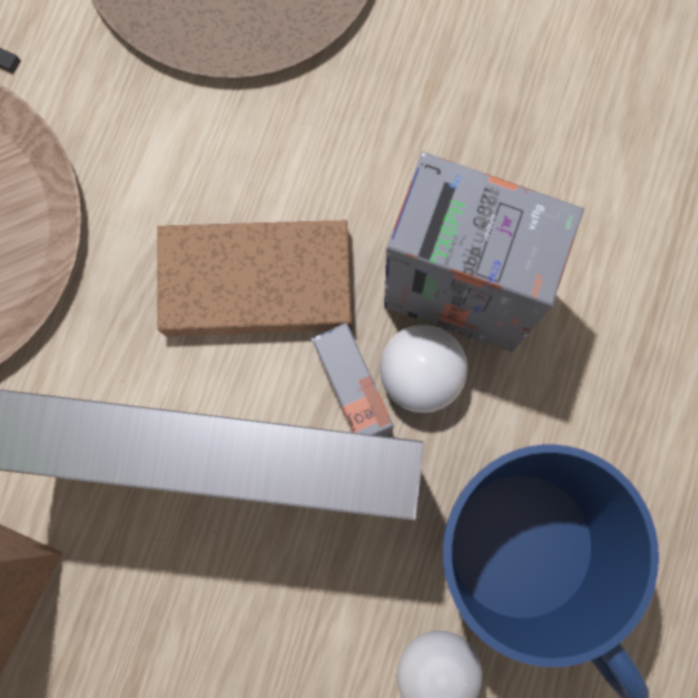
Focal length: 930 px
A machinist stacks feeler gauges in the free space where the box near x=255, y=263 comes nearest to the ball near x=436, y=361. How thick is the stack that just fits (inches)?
0.8in

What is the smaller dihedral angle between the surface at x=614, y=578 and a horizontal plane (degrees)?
85°

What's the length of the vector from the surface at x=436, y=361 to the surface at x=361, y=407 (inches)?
1.6in

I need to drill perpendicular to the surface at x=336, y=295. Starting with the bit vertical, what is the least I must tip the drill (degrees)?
0°

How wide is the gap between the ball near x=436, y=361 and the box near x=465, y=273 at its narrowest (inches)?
0.2in

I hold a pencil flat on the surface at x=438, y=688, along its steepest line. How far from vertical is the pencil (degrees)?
82°

